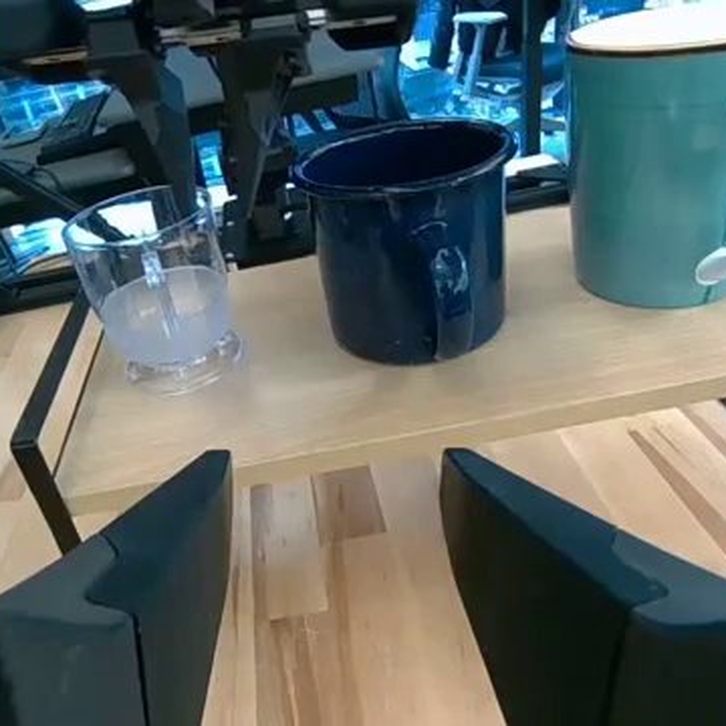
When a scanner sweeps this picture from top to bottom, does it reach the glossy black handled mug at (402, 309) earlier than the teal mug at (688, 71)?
no
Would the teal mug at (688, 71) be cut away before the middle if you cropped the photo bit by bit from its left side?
no
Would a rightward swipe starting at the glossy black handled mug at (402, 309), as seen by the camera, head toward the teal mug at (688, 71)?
yes
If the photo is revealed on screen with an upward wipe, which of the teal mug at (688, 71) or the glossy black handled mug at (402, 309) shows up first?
the glossy black handled mug
